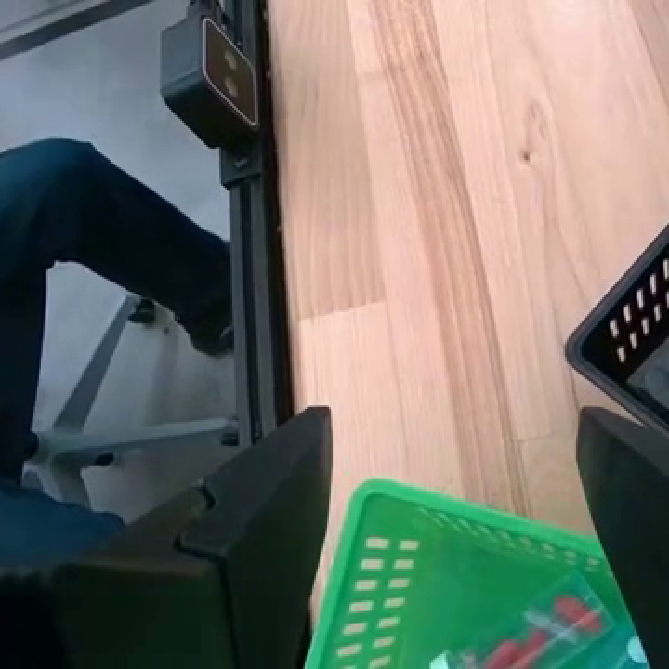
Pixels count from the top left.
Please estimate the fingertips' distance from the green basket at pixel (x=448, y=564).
14.7 centimeters
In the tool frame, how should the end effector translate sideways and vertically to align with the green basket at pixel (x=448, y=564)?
0.6 centimeters right and 11.2 centimeters down
